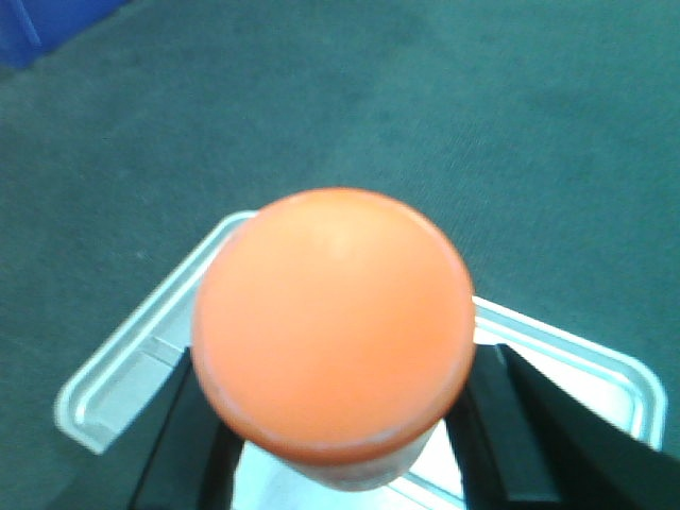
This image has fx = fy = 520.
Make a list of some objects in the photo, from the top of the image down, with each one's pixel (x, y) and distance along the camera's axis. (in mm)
blue plastic bin: [29, 29], 428 mm
silver metal tray: [106, 393], 248 mm

